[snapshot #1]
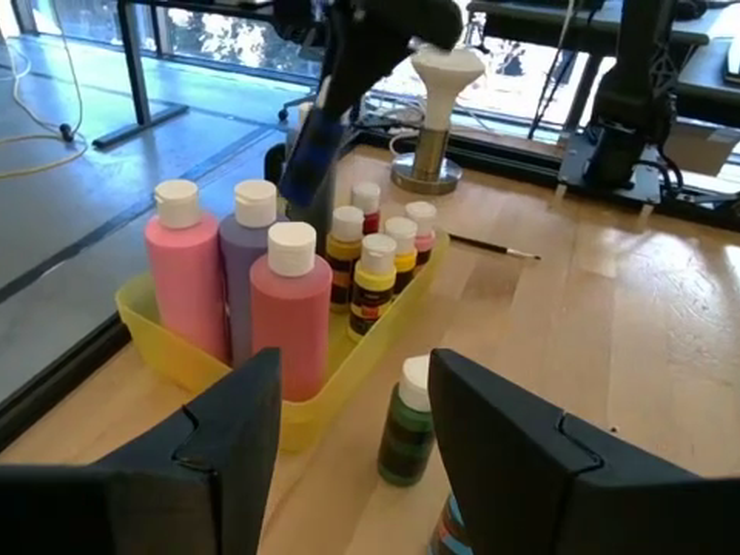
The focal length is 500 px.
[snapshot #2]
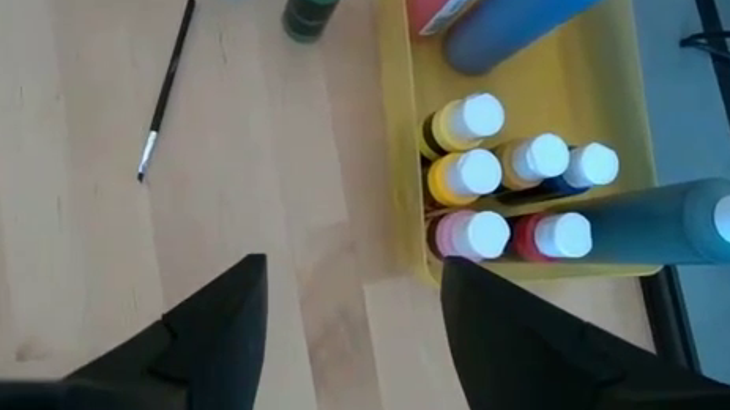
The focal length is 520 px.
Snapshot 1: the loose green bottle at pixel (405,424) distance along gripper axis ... 16 cm.
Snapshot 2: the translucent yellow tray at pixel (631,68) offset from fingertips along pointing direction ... 30 cm.
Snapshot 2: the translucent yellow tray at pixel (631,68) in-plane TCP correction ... 23 cm right, then 1 cm up.
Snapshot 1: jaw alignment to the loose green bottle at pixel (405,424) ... 5 cm right, then 13 cm down.
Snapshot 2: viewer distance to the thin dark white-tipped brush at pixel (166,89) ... 37 cm.
